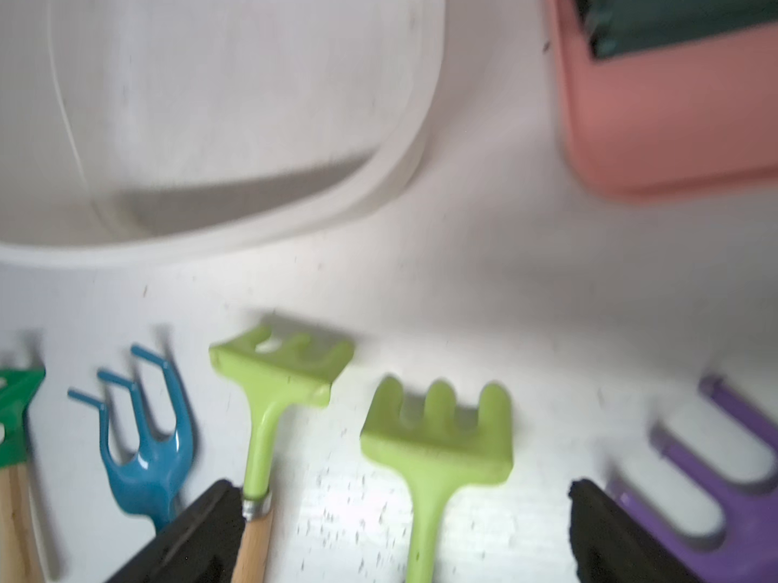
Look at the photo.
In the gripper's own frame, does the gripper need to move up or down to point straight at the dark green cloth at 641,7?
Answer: Up.
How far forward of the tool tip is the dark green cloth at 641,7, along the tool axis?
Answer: 14.0 centimeters.
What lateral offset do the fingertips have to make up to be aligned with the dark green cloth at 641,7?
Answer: Right by 10.9 centimeters.
